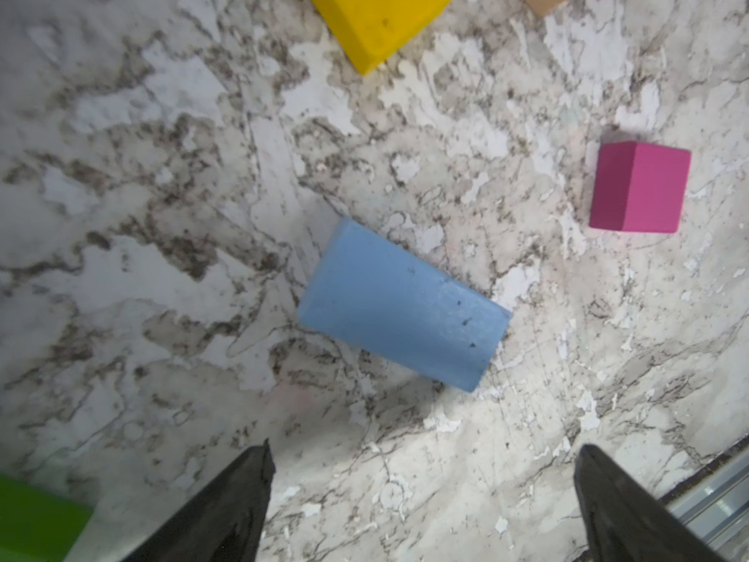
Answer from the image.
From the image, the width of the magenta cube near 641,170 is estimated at 3.3 cm.
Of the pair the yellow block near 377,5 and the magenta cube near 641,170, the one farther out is the magenta cube.
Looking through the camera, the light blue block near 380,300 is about 9.4 cm away.
